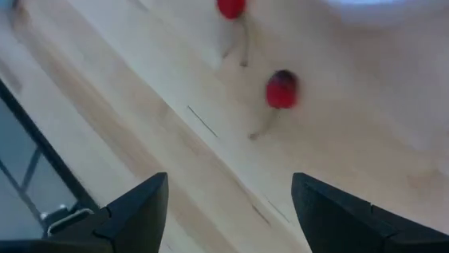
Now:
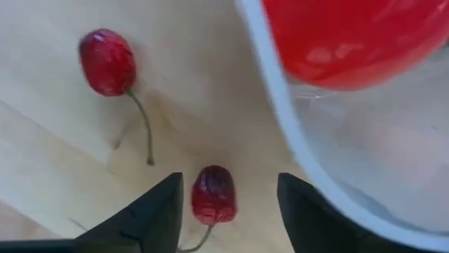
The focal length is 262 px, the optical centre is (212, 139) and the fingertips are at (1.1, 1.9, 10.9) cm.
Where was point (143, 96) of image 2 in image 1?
[247, 21]
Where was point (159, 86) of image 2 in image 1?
[257, 15]
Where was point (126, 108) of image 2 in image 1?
[235, 32]
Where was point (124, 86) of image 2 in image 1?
[238, 13]
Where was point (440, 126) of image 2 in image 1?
out of view
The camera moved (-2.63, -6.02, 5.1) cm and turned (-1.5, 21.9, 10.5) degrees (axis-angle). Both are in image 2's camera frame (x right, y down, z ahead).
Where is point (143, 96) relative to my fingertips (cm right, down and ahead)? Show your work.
Same point in image 1: (247, 21)
Lens distortion: small
Without the rotation = (247, 21) rotated by (1.5, -21.9, -10.5) degrees = (121, 13)
Disparity in y = 13 - 96 = -83 px
Pixels from centre = 13 - 139 = -126 px
Depth = (focal length × move down - pixels from centre × move ahead) / disparity = (262 × (-6.02) - (-126) × 5.1) / (-83) = (-1577.24 - (-642.6)) / (-83) = -934.64 / (-83) = 11.3 cm
Right of the camera = (x - centre x) × depth / focal length = (143 - 212) × 11.3 / 262 = -3.0 cm
Down from the camera = (y - centre y) × depth / focal length = (96 - 139) × 11.3 / 262 = -1.9 cm
Offset = (right, down, depth) - fingertips = (-3.0, -1.9, 11.3) - (1.1, 1.9, 10.9) = (-4.1, -3.8, 0.4) cm
Would closing now pinch that exact spot? no
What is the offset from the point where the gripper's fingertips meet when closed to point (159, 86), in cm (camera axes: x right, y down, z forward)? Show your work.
Same point in image 1: (257, 15)
Lens distortion: small
Without the rotation = (257, 15) rotated by (1.5, -21.9, -10.5) degrees = (131, 6)
Disparity in y = 6 - 86 = -80 px
Pixels from centre = 6 - 139 = -133 px
Depth = (focal length × move down - pixels from centre × move ahead) / disparity = (262 × (-6.02) - (-133) × 5.1) / (-80) = (-1577.24 - (-678.3)) / (-80) = -898.94 / (-80) = 11.2 cm
Right of the camera = (x - centre x) × depth / focal length = (159 - 212) × 11.2 / 262 = -2.3 cm
Down from the camera = (y - centre y) × depth / focal length = (86 - 139) × 11.2 / 262 = -2.3 cm
Offset = (right, down, depth) - fingertips = (-2.3, -2.3, 11.2) - (1.1, 1.9, 10.9) = (-3.4, -4.2, 0.3) cm
Would closing now pinch that exact spot? no
